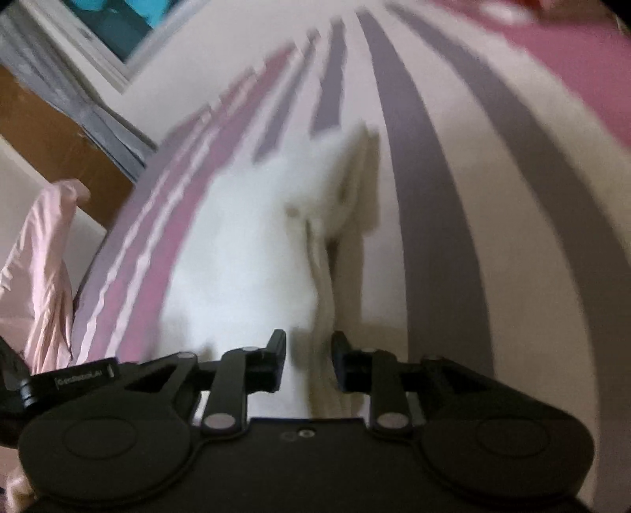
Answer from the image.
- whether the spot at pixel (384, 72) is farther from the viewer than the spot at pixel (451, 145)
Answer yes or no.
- yes
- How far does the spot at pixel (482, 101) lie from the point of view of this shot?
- 8.7in
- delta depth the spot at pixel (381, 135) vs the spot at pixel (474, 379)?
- 7.8in
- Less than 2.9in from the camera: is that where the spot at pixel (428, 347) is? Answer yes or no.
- no
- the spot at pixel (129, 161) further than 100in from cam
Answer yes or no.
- no
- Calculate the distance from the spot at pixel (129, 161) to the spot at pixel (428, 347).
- 62.2in
